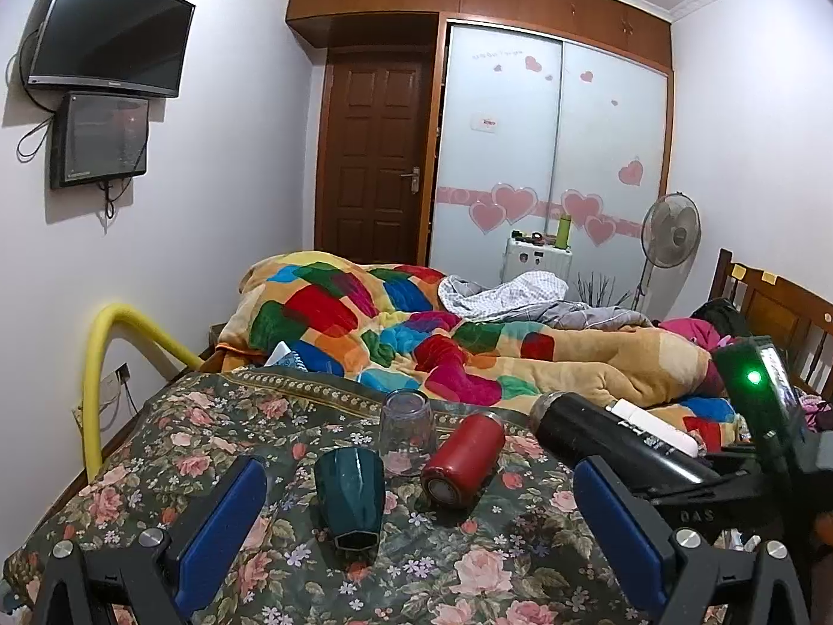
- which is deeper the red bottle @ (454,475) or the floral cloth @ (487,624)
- The red bottle
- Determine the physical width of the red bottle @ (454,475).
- 5.9cm
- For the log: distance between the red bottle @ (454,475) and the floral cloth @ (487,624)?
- 15.0cm
